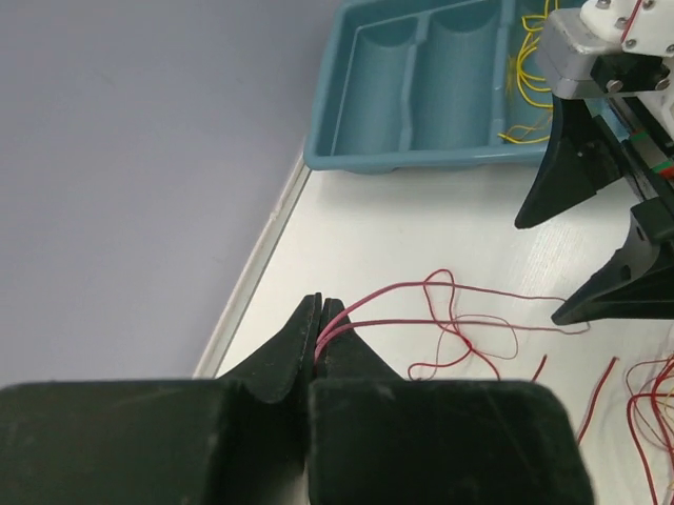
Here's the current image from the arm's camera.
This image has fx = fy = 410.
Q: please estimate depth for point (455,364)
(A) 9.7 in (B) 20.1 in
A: B
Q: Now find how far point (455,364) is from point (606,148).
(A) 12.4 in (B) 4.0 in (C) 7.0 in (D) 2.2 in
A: A
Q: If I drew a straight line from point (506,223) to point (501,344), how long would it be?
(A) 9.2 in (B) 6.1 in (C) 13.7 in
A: B
